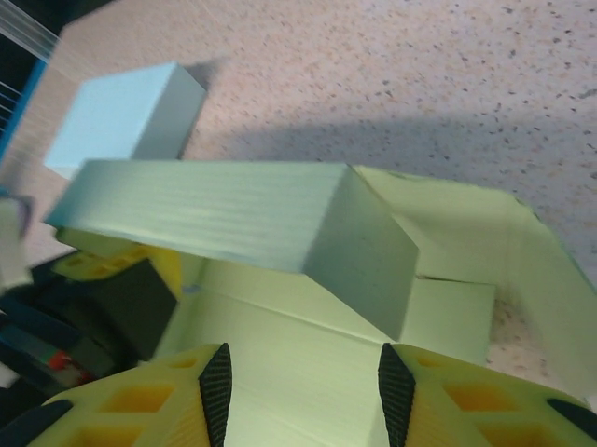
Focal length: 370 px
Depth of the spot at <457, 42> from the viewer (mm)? Approx. 221mm.
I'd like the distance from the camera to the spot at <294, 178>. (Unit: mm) Approx. 109mm.
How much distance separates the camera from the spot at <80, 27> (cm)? Approx. 58.1cm.
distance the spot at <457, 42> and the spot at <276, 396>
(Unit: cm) Approx. 23.4cm.
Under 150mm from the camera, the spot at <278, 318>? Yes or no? No.
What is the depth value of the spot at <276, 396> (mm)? Approx. 199mm.
